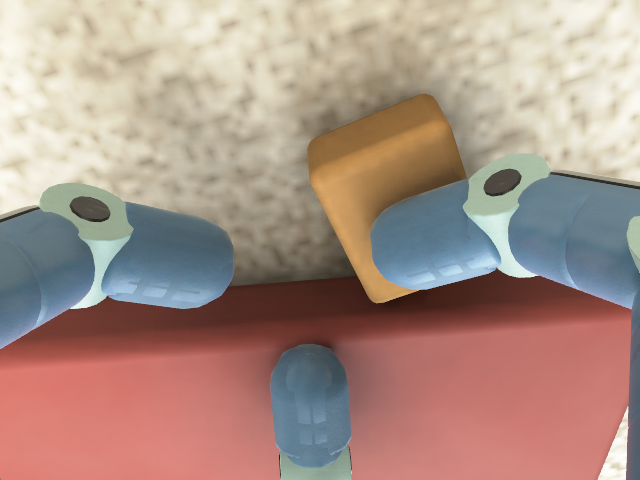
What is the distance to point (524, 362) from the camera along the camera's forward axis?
0.143 metres

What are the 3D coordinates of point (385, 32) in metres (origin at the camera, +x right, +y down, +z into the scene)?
(0.013, -0.042, 0.115)

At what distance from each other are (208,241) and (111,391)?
59 mm

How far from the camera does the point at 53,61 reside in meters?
0.115

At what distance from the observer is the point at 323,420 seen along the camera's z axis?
127 mm

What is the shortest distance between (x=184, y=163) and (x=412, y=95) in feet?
0.174

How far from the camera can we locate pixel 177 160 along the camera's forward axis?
5.09 inches

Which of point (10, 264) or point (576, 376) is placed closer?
point (10, 264)

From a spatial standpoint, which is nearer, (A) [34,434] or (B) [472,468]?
(A) [34,434]

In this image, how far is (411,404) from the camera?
0.151 meters

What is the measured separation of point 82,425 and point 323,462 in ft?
0.214

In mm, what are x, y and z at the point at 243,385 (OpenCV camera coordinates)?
(-19, 36, 143)

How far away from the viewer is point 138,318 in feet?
0.459

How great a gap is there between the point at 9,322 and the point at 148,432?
0.270 feet

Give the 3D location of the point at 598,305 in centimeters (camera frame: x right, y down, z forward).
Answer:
(6.6, 1.6, 13.6)

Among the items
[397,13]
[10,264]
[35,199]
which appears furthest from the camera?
[35,199]

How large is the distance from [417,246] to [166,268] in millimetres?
46

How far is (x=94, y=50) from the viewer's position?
114 millimetres

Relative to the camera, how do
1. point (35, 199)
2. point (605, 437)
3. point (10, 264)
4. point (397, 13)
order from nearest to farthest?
point (10, 264)
point (397, 13)
point (35, 199)
point (605, 437)

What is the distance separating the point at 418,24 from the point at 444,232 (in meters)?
0.043

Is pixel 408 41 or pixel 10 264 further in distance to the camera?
pixel 408 41

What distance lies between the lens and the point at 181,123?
0.407 ft

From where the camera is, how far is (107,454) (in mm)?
156
